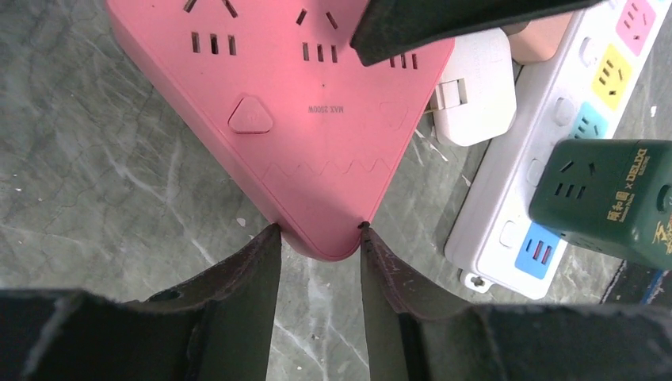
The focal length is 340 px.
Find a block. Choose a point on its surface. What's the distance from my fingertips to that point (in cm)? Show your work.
Where the fingertips would meet: pixel (321, 232), depth ≈ 14.9 cm
Block: pixel (317, 119), depth ≈ 13.9 cm
Forward = object depth - fingertip depth = 13.9 - 14.9 = -1.0 cm
Right of the fingertips ≈ -0.1 cm
Down from the fingertips ≈ -4.7 cm
Straight-line distance = sqrt(forward^2 + right^2 + down^2) = sqrt((-1.0)^2 + (-0.1)^2 + (-4.7)^2) = 4.8 cm
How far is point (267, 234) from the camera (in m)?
0.13
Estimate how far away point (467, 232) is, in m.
0.22
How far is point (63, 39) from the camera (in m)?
0.14
